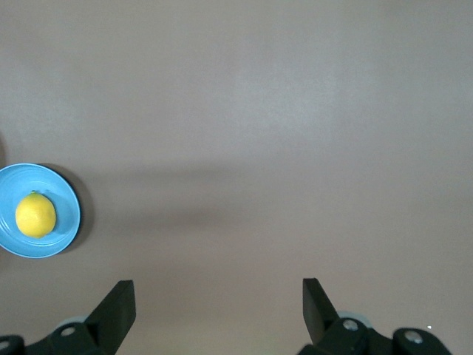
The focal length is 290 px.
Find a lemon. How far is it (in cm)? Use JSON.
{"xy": [35, 214], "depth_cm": 54.0}
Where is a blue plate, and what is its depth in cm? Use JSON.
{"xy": [68, 222], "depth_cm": 58.7}
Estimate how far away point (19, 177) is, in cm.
57.2
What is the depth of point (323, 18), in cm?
53.8
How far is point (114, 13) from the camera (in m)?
0.539
